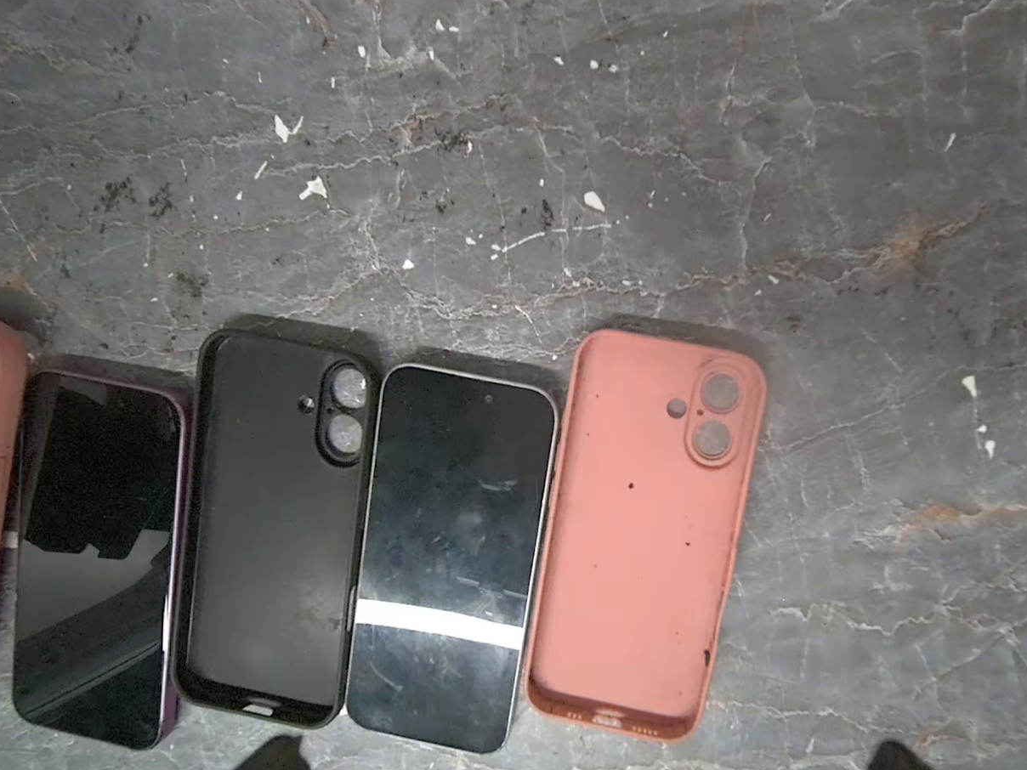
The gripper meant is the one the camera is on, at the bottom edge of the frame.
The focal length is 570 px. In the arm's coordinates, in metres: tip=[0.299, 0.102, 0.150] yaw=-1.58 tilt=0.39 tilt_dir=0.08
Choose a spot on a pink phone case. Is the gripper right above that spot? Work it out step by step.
Pink phone case: pixel (649, 504)
Spot straight below the gripper: (610, 544)
Offset right in the picture ~ 0.016 m
Offset up in the picture ~ 0.016 m
Picture right, in the arm's axes = (cos(yaw), sin(yaw)) = (cos(-1.58), sin(-1.58)) = (-0.009, -1.000)
Picture up, in the arm's axes = (-sin(yaw), cos(yaw)) = (1.000, -0.009)
Move = offset right * picture right + offset up * picture up = 0.016 * (-0.009, -1.000) + 0.016 * (1.000, -0.009) = (0.016, -0.016) m
New position = tip + move = (0.299, 0.102) + (0.016, -0.016) = (0.315, 0.086) m
Distance to move = sqrt(0.016**2 + (-0.016)**2) = 0.023 m
Lined up (within 0.02 m)? 0.023 >= 0.02, so no
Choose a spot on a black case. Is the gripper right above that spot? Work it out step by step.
Black case: pixel (275, 504)
Spot straight below the gripper: (610, 544)
Offset right in the picture ~ -0.140 m
Offset up in the picture ~ 0.013 m
Picture right, in the arm's axes = (cos(yaw), sin(yaw)) = (cos(-1.58), sin(-1.58)) = (-0.009, -1.000)
Picture up, in the arm's axes = (-sin(yaw), cos(yaw)) = (1.000, -0.009)
Move = offset right * picture right + offset up * picture up = -0.140 * (-0.009, -1.000) + 0.013 * (1.000, -0.009) = (0.014, 0.140) m
New position = tip + move = (0.299, 0.102) + (0.014, 0.140) = (0.313, 0.242) m
Distance to move = sqrt(0.014**2 + 0.140**2) = 0.141 m
Lined up (within 0.02 m)? 0.141 >= 0.02, so no
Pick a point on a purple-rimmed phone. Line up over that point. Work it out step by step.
Purple-rimmed phone: pixel (93, 546)
Spot straight below the gripper: (610, 544)
Offset right in the picture ~ -0.220 m
Offset up in the picture ~ -0.005 m
Picture right, in the arm's axes = (cos(yaw), sin(yaw)) = (cos(-1.58), sin(-1.58)) = (-0.009, -1.000)
Picture up, in the arm's axes = (-sin(yaw), cos(yaw)) = (1.000, -0.009)
Move = offset right * picture right + offset up * picture up = -0.220 * (-0.009, -1.000) + (-0.005) * (1.000, -0.009) = (-0.003, 0.220) m
New position = tip + move = (0.299, 0.102) + (-0.003, 0.220) = (0.296, 0.322) m
Distance to move = sqrt((-0.003)**2 + 0.220**2) = 0.220 m
Lined up already (within 0.02 m)? 0.220 >= 0.02, so no
